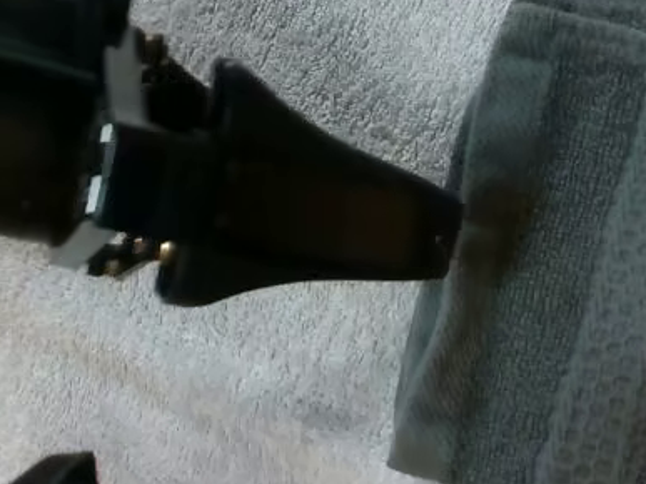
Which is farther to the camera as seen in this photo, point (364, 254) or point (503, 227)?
point (503, 227)

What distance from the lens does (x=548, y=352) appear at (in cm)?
29.9

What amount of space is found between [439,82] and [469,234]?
6.3 cm

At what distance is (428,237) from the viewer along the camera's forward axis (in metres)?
0.255

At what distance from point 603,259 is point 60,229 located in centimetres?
16.0

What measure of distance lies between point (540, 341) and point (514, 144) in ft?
0.201

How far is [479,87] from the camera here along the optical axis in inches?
13.26

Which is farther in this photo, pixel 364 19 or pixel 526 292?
pixel 364 19

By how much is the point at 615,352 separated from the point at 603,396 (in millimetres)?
13

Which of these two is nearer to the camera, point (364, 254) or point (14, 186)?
point (14, 186)

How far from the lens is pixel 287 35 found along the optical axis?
0.381 meters

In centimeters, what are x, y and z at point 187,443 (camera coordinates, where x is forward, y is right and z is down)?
(36.8, -4.9, 7.3)

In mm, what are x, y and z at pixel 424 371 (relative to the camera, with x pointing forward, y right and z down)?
(307, 31, 39)

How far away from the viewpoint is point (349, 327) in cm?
34.6

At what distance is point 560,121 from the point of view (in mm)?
312

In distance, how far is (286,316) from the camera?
14.09 inches

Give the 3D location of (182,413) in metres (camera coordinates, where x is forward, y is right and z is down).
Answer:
(0.371, -0.051, 0.063)

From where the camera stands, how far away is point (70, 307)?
0.405m

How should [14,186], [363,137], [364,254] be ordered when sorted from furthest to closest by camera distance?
[363,137] > [364,254] > [14,186]

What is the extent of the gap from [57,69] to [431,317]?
157mm

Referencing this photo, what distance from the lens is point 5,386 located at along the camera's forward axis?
41.4cm

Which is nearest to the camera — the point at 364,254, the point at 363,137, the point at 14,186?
the point at 14,186

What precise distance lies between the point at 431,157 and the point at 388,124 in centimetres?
2.1
